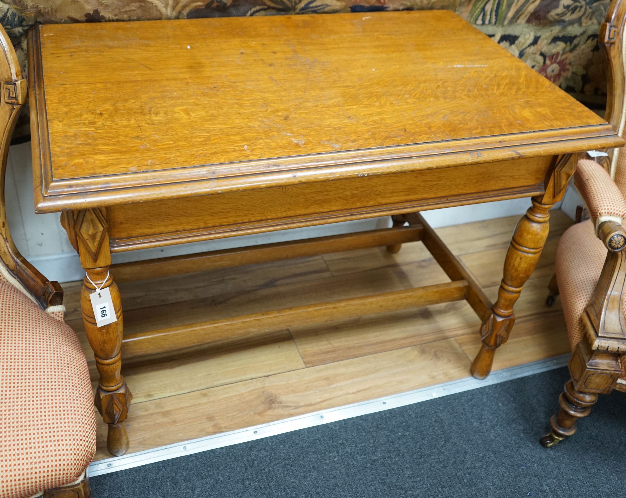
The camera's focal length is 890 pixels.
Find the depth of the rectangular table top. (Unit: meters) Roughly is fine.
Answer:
1.7
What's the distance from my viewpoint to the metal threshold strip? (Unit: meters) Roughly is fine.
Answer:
2.0
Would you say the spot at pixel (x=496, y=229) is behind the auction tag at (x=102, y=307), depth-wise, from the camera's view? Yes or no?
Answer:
Yes.
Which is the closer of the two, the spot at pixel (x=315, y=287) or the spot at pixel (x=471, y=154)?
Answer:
spot at pixel (x=471, y=154)
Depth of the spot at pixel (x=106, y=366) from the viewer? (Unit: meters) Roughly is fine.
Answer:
1.7
